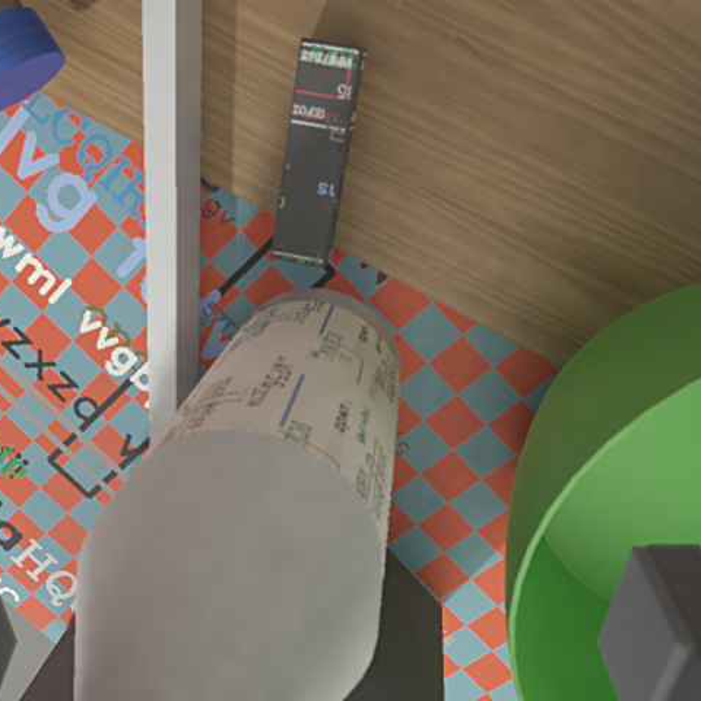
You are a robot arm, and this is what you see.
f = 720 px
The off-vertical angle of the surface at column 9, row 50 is 52°.
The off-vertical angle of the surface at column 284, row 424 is 0°.
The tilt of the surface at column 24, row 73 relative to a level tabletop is 90°.
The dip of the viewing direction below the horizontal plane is 69°.
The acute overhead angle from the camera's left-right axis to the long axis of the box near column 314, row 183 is 80°.
